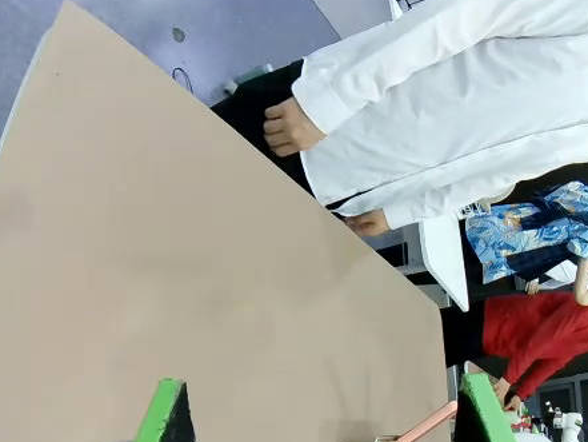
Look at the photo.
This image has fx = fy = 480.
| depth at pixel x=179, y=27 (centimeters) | 190 |
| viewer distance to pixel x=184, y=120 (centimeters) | 50 |
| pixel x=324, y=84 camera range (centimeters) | 63 |
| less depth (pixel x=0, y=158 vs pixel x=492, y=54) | pixel x=0, y=158 |
